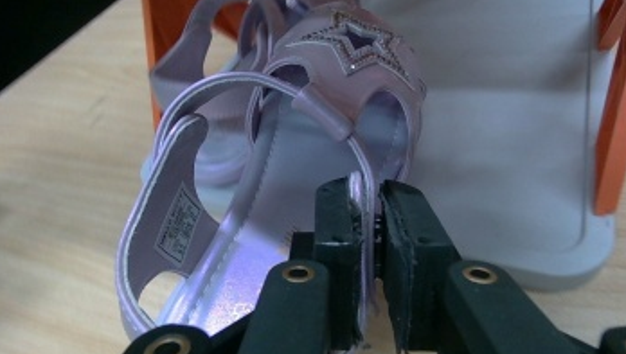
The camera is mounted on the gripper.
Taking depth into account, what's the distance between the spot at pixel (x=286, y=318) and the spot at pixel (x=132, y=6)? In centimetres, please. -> Looks like 50.7 cm.
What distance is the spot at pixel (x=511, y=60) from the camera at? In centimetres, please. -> 21.4 cm, roughly.
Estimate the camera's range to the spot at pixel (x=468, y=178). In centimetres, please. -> About 17.2 cm from the camera.
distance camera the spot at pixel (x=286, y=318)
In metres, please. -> It's roughly 0.060 m from the lens.
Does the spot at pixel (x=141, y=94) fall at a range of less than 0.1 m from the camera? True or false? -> false
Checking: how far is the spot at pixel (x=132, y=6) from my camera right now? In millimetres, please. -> Depth: 467 mm.
